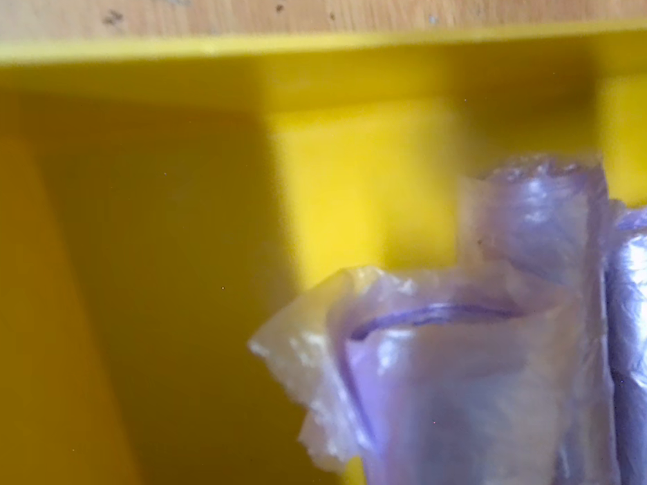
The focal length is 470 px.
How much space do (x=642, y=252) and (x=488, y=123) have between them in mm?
55

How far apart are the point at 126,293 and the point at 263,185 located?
3.6cm

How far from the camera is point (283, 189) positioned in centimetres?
11.9

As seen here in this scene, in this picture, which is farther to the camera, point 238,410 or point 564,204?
point 238,410

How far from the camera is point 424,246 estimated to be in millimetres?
129

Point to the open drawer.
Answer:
[66,276]

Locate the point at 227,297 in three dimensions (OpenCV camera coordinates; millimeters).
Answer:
(-21, 12, 119)

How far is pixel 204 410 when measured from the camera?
12.0 centimetres

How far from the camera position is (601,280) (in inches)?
4.12

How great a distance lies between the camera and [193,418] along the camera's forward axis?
0.394ft

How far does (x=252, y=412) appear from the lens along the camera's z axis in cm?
12.3

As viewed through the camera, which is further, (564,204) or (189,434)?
(189,434)

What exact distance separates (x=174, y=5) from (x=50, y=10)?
0.070 feet

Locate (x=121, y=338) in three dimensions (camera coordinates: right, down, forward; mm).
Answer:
(-41, 19, 115)

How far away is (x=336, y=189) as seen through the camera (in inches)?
4.82

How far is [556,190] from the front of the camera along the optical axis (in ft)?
0.318
